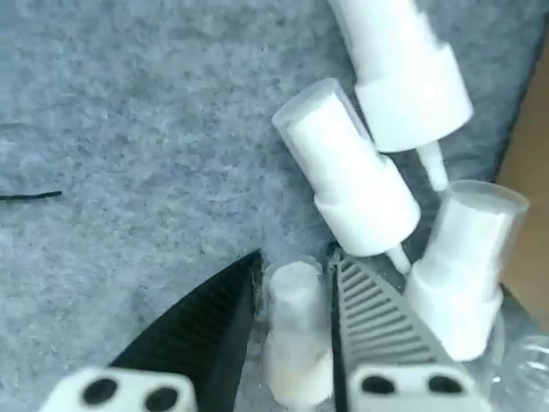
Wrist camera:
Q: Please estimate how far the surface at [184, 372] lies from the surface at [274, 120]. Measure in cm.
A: 6.1 centimetres
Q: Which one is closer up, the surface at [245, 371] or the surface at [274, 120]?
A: The surface at [274, 120]
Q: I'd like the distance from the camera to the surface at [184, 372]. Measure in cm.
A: 8.4 centimetres
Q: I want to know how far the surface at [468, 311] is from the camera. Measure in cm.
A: 9.4 centimetres
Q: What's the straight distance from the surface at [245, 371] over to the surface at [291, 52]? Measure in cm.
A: 10.8 centimetres
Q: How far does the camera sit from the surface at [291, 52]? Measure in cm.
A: 9.7 centimetres
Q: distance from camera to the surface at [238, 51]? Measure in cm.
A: 9.8 centimetres
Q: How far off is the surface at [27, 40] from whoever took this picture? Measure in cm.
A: 10.0 centimetres
